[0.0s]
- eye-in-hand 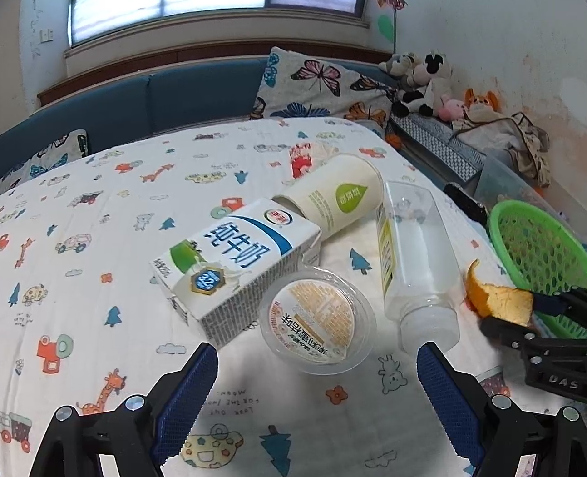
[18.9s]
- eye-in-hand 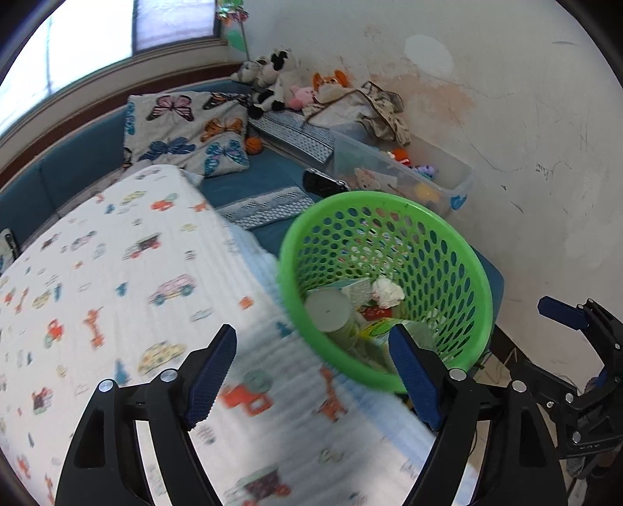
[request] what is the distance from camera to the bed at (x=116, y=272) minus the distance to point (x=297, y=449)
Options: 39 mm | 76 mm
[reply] 76 mm
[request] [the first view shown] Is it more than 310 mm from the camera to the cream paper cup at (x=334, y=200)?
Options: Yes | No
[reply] No
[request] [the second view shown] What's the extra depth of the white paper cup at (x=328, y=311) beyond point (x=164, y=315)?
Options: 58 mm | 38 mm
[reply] 58 mm
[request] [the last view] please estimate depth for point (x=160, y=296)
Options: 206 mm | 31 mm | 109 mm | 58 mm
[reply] 206 mm
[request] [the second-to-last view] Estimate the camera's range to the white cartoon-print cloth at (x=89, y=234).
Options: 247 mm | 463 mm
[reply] 247 mm
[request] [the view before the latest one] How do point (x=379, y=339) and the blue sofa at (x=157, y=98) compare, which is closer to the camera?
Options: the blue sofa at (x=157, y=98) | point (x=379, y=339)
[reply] point (x=379, y=339)
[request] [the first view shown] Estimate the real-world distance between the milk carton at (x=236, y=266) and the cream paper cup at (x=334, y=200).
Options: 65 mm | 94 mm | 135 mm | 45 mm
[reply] 94 mm
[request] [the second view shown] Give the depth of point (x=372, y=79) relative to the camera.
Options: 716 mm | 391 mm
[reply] 716 mm
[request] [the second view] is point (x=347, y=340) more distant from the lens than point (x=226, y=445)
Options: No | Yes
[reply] Yes
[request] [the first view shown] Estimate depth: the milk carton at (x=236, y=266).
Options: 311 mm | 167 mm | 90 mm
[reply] 167 mm
